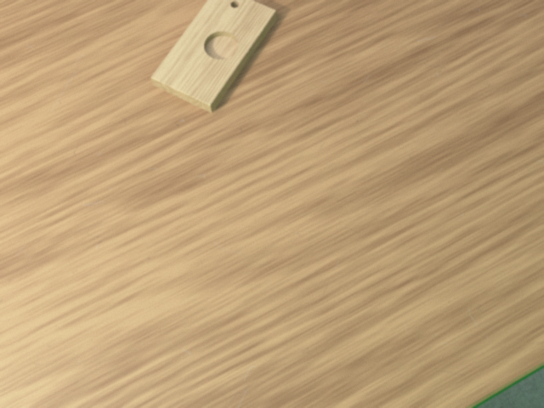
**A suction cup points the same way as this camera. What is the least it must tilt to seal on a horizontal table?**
25 deg

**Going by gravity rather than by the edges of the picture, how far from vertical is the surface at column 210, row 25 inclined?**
90 deg

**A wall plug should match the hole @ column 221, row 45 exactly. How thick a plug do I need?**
3.0 cm

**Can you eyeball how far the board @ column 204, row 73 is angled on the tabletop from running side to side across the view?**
60 deg

